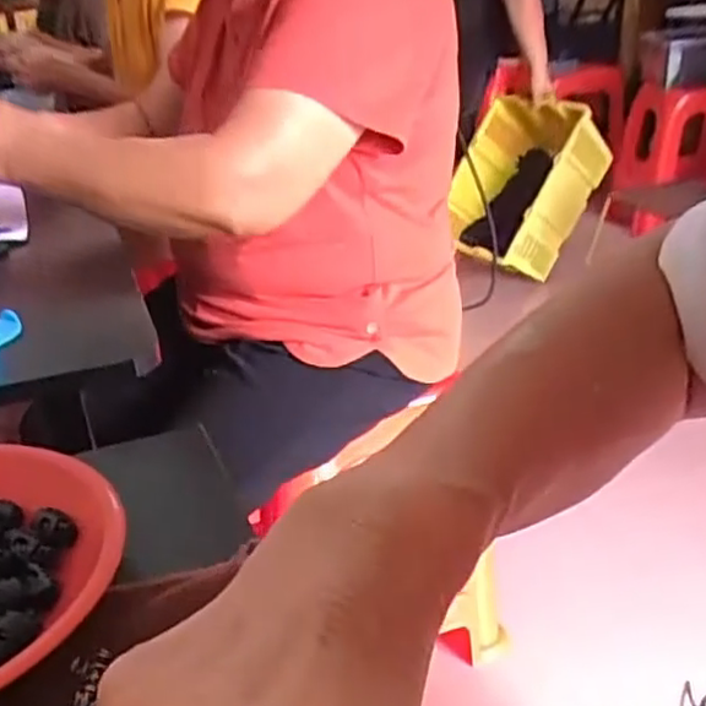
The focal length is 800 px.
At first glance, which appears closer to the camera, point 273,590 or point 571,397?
point 273,590

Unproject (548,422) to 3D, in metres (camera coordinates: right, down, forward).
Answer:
(0.067, 0.025, 0.290)

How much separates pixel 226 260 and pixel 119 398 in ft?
0.66

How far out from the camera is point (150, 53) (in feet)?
5.24

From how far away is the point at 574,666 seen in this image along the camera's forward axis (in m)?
0.92

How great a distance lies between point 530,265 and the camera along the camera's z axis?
2.50 meters

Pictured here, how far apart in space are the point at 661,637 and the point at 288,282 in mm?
579

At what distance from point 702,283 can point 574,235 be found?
7.728 feet

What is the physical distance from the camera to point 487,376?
0.989ft

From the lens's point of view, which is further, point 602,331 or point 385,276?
point 385,276

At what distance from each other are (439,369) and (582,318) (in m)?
0.67

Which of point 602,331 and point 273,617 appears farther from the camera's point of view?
point 602,331

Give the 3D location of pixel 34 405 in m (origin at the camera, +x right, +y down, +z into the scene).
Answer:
(-0.223, 0.036, 0.542)

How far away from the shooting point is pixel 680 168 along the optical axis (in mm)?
2699

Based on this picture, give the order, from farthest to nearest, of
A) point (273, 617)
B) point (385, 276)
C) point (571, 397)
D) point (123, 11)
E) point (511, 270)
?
point (511, 270)
point (123, 11)
point (385, 276)
point (571, 397)
point (273, 617)

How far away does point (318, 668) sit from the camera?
0.613 feet

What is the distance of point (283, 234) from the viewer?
2.896ft

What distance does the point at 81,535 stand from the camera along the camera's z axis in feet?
1.12

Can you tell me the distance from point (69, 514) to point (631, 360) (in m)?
0.25

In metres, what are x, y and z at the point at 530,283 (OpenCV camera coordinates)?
(0.512, -0.191, 2.496)

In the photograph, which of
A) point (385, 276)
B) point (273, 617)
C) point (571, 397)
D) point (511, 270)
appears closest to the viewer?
point (273, 617)

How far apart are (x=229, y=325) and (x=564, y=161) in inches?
67.49

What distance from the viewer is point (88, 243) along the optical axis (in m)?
0.80
